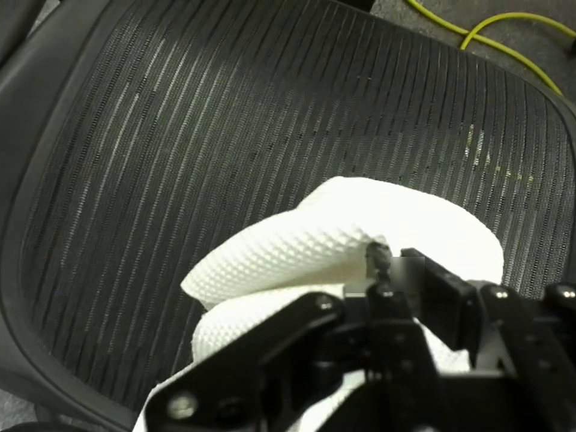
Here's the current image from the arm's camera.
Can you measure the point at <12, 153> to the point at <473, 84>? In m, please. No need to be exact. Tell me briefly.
I'd say 0.39 m.
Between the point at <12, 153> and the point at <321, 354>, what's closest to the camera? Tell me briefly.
The point at <321, 354> is in front.
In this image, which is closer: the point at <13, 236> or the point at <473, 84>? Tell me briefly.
I'd say the point at <13, 236>.
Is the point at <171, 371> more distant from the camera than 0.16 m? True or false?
True
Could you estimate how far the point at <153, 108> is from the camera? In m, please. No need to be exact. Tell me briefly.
That's 0.37 m.
